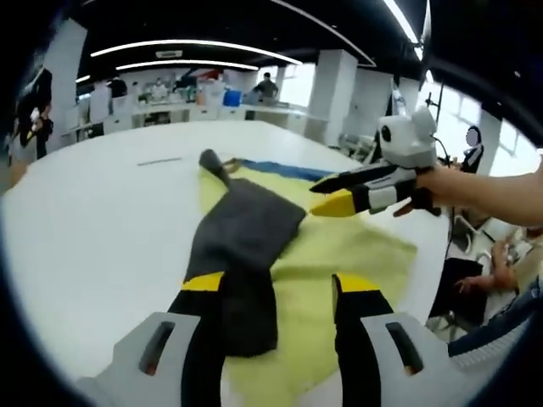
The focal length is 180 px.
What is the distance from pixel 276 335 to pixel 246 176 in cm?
30.6

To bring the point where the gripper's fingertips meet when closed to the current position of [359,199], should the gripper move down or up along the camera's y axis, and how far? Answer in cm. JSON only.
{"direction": "up", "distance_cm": 5.1}

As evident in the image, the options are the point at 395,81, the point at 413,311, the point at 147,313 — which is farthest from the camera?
the point at 395,81

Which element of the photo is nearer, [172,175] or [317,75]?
[172,175]

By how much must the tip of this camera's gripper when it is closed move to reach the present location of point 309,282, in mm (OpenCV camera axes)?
(36, 41, 59)

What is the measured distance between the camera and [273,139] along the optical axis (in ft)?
2.370

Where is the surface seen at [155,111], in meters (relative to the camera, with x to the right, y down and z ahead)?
(-1.617, -1.160, 1.736)

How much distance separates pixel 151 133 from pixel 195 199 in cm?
63.5

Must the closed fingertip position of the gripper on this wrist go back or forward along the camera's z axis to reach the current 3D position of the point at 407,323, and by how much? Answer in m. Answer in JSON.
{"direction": "back", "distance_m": 0.078}

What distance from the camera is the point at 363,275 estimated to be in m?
0.197

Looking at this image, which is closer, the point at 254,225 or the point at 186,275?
the point at 186,275

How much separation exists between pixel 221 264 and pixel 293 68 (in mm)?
5886

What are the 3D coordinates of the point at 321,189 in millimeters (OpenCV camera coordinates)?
(62, -15, 254)

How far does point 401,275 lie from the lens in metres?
0.199

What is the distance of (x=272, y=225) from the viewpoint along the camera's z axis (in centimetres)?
24.2

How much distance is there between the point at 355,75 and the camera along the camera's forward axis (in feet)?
10.733

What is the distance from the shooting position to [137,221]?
205mm

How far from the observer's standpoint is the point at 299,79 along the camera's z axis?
4329 millimetres

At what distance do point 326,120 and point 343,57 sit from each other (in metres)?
1.692

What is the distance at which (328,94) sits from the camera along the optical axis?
3.384 meters

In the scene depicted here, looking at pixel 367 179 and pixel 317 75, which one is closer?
pixel 367 179

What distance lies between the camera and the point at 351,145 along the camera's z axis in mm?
2888

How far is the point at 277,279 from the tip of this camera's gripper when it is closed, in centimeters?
6.7

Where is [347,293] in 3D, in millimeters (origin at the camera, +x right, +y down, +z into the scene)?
(37, 51, 83)

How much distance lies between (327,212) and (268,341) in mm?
136

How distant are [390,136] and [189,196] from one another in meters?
0.323

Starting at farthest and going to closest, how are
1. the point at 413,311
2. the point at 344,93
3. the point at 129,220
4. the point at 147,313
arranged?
the point at 344,93, the point at 129,220, the point at 413,311, the point at 147,313
